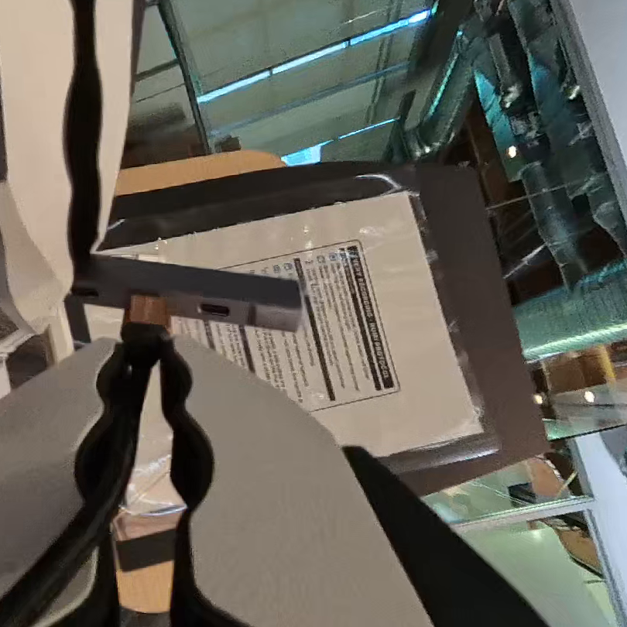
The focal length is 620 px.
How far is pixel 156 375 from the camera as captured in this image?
453 mm

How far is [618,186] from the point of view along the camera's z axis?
117.18 inches

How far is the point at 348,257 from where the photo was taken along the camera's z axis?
53.6 centimetres

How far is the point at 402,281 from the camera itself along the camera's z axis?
1.786 feet

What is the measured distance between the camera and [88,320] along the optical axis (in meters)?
0.451

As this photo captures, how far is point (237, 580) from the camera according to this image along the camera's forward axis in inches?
2.82
